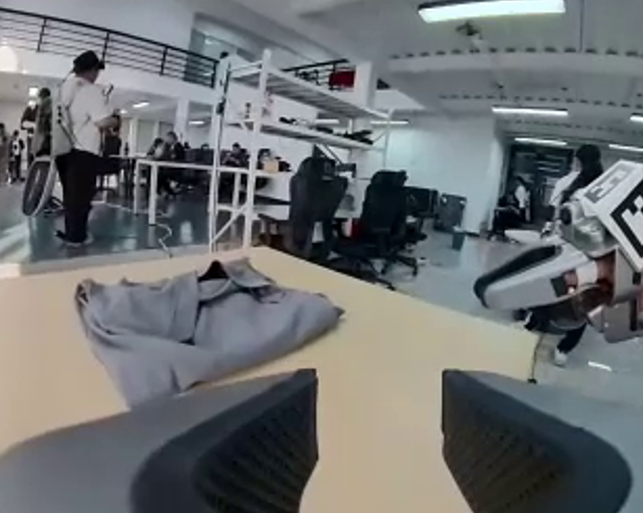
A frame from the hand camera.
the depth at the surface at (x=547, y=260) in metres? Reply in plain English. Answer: Looking through the camera, the surface at (x=547, y=260) is about 0.26 m away.
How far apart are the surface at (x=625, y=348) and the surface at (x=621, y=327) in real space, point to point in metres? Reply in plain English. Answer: Measured point to point, the surface at (x=625, y=348) and the surface at (x=621, y=327) are 2.84 m apart.
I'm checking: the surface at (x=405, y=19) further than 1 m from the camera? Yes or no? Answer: yes
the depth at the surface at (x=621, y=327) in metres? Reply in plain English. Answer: From the viewpoint of this photo, the surface at (x=621, y=327) is 0.22 m away.
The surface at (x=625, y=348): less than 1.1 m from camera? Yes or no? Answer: no
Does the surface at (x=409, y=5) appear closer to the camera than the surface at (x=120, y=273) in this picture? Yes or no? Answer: no
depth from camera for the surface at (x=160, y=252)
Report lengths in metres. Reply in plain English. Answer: The estimated depth of the surface at (x=160, y=252) from the camera is 2.71 m.
